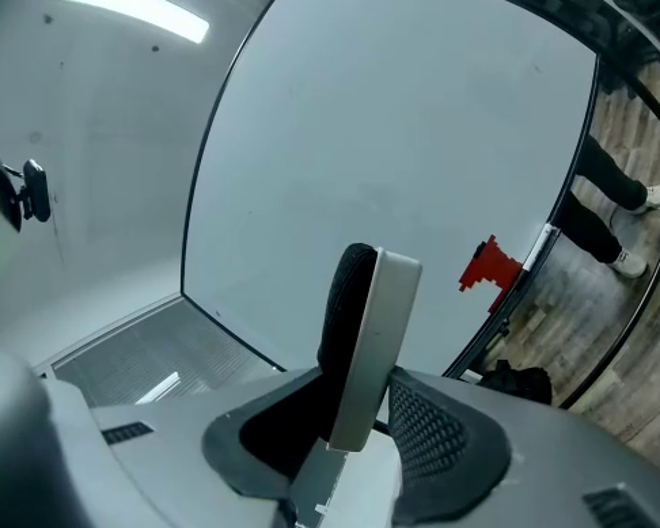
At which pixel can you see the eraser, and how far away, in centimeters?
[364, 337], 9.2 centimeters

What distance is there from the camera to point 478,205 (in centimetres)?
28.9

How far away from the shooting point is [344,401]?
0.309 ft

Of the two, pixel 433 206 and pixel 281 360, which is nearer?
pixel 433 206

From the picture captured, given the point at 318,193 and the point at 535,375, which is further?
the point at 535,375

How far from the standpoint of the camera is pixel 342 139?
36.5 cm

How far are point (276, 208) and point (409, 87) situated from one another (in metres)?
0.365

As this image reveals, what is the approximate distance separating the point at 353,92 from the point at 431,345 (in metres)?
0.530

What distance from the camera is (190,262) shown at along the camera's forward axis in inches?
24.30

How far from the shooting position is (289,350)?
50.5 centimetres

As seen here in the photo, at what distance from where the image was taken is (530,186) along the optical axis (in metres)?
0.244

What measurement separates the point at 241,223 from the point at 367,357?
0.495 m

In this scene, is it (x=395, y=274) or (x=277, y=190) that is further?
(x=277, y=190)

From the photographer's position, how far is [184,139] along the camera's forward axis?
1.124m

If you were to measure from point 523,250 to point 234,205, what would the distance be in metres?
0.636

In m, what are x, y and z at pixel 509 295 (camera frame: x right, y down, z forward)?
(0.320, 0.055, 0.284)

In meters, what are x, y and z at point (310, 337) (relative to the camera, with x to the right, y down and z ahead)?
(-0.049, 0.173, 0.470)

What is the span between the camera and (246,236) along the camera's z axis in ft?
1.634
